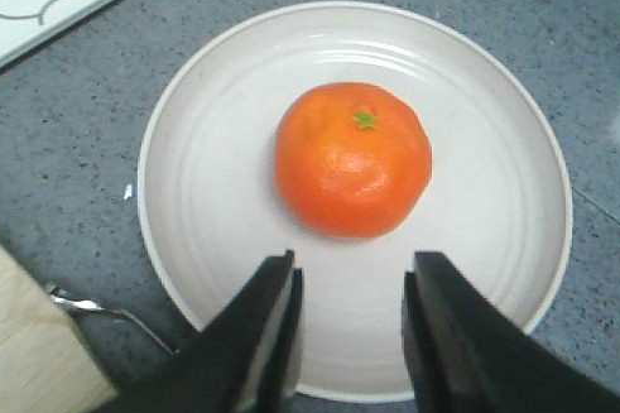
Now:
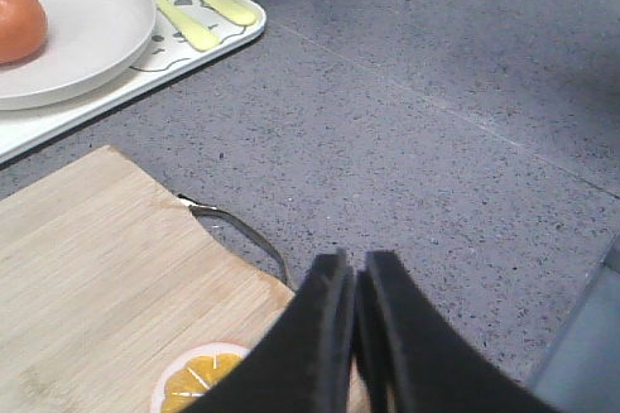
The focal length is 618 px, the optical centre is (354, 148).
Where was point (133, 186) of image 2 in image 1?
out of view
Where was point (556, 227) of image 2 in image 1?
[603, 328]
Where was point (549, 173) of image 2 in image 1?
[600, 230]
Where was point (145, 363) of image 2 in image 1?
out of view
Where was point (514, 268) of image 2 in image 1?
hidden
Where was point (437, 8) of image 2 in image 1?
out of view
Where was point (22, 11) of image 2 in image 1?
out of view
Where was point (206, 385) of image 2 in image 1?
out of view
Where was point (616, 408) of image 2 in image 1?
hidden
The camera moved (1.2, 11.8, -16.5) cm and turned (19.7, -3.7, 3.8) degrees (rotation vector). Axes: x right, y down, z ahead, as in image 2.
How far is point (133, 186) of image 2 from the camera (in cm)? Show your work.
In image 1: out of view, so can't triangulate
Depth by eye: about 38.6 cm
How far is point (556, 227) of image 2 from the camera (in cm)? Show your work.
In image 1: (603, 328)
Lens distortion: small
Without the rotation = (603, 328) rotated by (-19.7, 3.7, -3.8) degrees = (724, 583)
Shift in y = 583 - 227 = 356 px
Pixels from centre = 583 - 148 = 435 px
Depth = (focal length * move down - pixels from centre * move ahead) / shift = (618 * 11.8 - 435 * (-16.5)) / 356 = (7292.4 - (-7177.5)) / 356 = 14469.9 / 356 = 40.6 cm
